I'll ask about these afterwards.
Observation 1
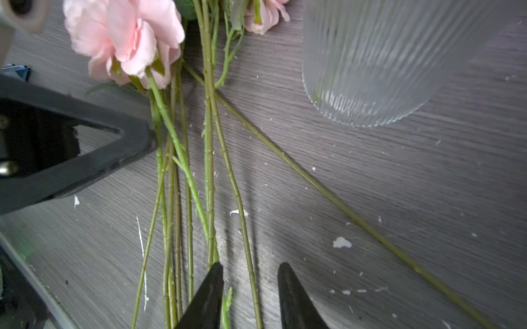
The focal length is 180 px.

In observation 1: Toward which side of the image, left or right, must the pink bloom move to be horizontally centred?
right
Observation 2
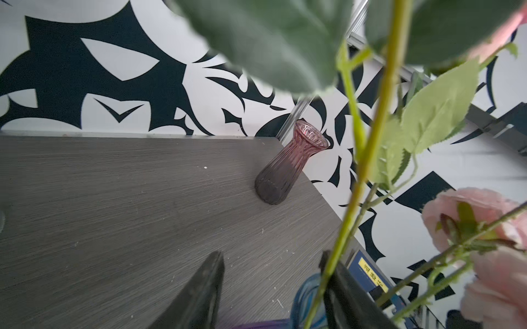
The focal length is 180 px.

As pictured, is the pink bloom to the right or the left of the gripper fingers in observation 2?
right
